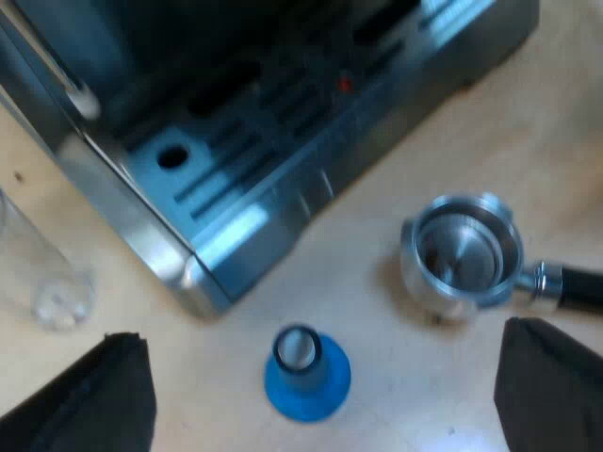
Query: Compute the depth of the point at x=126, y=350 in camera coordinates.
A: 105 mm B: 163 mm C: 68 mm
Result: A
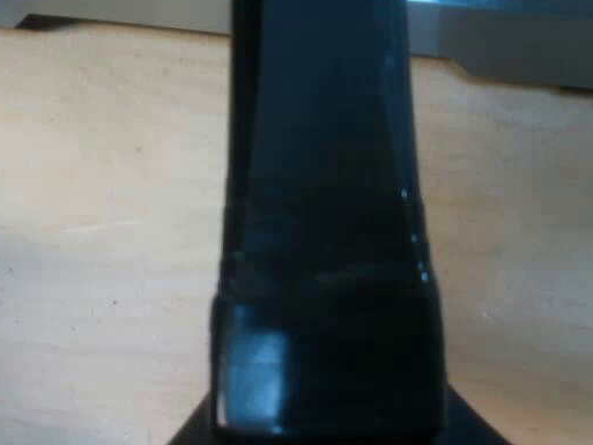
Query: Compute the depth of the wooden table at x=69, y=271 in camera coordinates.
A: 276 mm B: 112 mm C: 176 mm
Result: A
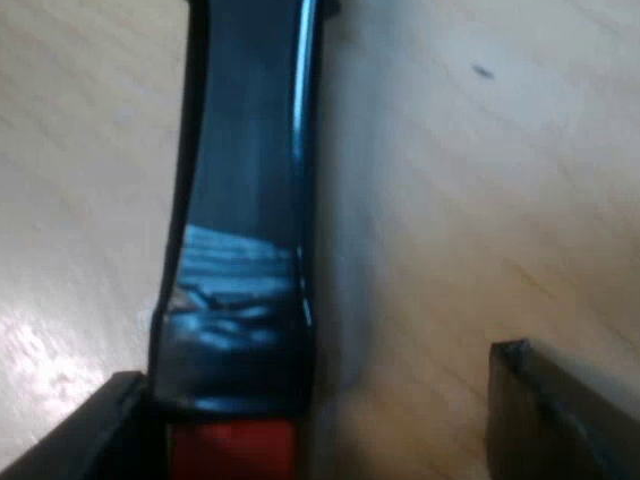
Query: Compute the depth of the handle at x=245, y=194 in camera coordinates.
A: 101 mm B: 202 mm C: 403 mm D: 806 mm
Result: A
